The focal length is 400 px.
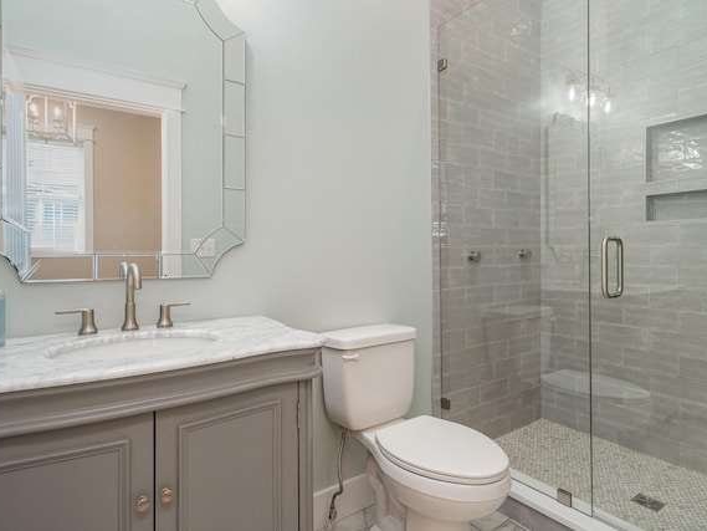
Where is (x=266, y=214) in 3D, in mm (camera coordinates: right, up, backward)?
(-343, 202, -1598)

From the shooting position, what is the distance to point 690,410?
1.96 meters

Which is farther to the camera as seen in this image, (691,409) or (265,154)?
(691,409)

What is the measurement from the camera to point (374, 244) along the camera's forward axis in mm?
1917

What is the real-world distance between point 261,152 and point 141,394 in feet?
3.31

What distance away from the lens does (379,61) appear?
193 cm

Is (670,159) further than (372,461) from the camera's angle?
Yes

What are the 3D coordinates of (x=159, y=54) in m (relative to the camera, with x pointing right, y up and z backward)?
(-0.66, 0.72, -1.39)

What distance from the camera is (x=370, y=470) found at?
1668mm

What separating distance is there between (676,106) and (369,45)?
158 centimetres

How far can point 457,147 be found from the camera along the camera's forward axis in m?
2.17

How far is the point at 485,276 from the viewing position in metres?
2.24

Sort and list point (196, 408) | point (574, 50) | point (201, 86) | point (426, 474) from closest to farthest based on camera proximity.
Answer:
1. point (196, 408)
2. point (426, 474)
3. point (201, 86)
4. point (574, 50)

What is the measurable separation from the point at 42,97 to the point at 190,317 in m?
0.80

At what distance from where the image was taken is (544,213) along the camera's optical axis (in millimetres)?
2390

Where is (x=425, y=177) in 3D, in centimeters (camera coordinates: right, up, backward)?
(38, 47, -211)

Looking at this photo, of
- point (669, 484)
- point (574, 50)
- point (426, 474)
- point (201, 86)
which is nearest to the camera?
point (426, 474)

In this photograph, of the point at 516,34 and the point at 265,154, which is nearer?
the point at 265,154

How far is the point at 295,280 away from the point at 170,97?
0.80 metres

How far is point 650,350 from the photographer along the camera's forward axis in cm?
210

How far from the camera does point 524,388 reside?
2.34m

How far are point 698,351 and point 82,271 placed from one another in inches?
105

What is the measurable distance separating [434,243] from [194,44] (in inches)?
54.8
